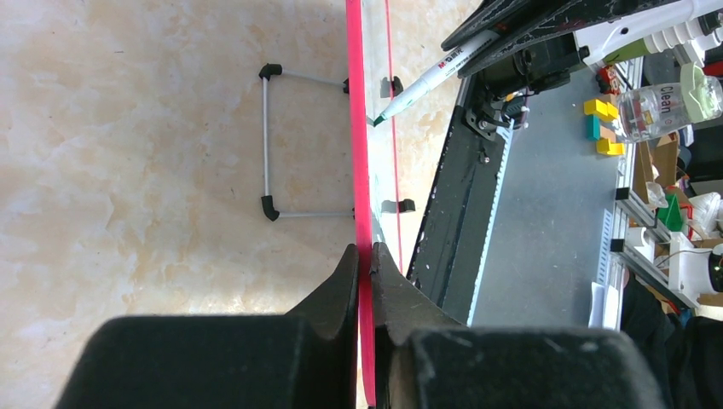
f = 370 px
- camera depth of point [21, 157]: 26.1 cm
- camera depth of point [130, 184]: 29.7 cm
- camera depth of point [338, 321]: 7.3 cm
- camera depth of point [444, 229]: 50.0 cm
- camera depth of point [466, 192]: 53.3 cm
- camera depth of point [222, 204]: 33.7 cm
